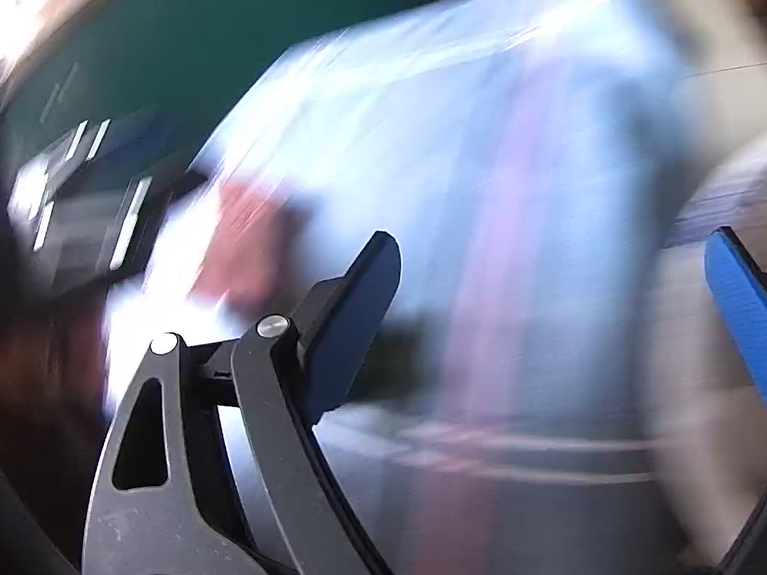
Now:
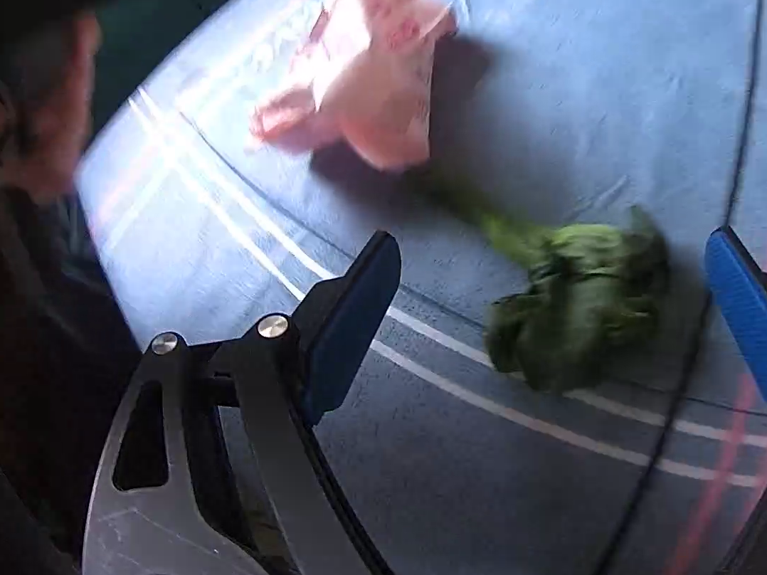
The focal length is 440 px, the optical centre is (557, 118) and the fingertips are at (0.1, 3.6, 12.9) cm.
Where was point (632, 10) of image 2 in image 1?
[396, 143]
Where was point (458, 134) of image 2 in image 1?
[287, 274]
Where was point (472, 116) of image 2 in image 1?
[290, 260]
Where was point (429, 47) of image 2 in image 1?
[262, 221]
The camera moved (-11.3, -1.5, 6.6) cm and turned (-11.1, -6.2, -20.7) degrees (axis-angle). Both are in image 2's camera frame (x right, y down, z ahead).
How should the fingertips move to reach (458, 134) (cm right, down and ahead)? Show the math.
Match in image 1: (287, 274)
Lens distortion: too large to triangulate
Estimated depth: about 18.6 cm
Right of the camera = (x - centre x) * depth / focal length = (458 - 557) * 18.6 / 440 = -4.2 cm
Down from the camera = (y - centre y) * depth / focal length = (134 - 118) * 18.6 / 440 = 0.7 cm
Offset = (right, down, depth) - fingertips = (-4.2, 0.7, 18.6) - (0.1, 3.6, 12.9) = (-4.3, -2.9, 5.7) cm
Is that point where the fingertips would close? no
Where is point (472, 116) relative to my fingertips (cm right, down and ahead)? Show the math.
Match in image 1: (290, 260)
Lens distortion: too large to triangulate
Estimated depth: about 19.2 cm
Right of the camera = (x - centre x) * depth / focal length = (472 - 557) * 19.2 / 440 = -3.7 cm
Down from the camera = (y - centre y) * depth / focal length = (116 - 118) * 19.2 / 440 = -0.1 cm
Offset = (right, down, depth) - fingertips = (-3.7, -0.1, 19.2) - (0.1, 3.6, 12.9) = (-3.8, -3.7, 6.3) cm
Is that point where the fingertips would close? no
